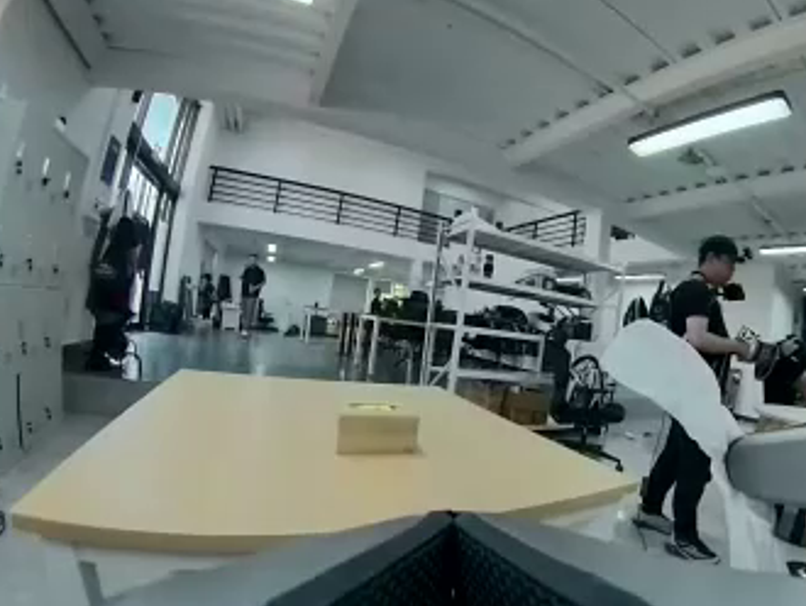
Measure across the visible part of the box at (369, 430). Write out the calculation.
Real size ≈ 15.5 cm
Edge pixels: (338, 430), (418, 430)
Apparent size = 418 - 338 = 80 px
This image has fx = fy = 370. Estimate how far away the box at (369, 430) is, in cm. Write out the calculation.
Distance from the camera = focal length · real size / apparent size = 370 · 15.5 / 80 = 71.7 cm
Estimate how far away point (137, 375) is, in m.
2.475
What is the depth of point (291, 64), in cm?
232.2
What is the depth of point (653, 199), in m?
4.036
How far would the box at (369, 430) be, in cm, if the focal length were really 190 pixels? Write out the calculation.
Distance from the camera = focal length · real size / apparent size = 190 · 15.5 / 80 = 36.8 cm
